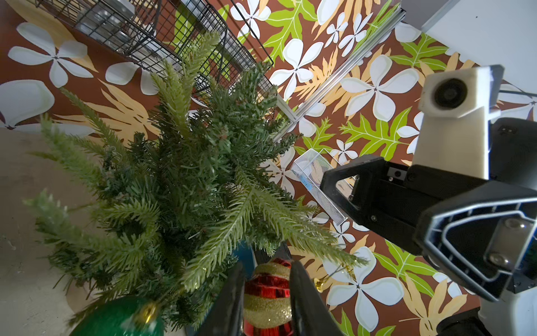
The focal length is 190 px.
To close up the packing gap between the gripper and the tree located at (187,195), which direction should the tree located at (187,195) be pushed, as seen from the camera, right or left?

right

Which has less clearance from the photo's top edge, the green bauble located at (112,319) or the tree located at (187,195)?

the tree

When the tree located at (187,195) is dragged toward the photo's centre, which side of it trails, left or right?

left

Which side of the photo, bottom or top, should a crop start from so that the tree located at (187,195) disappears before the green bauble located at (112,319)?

top

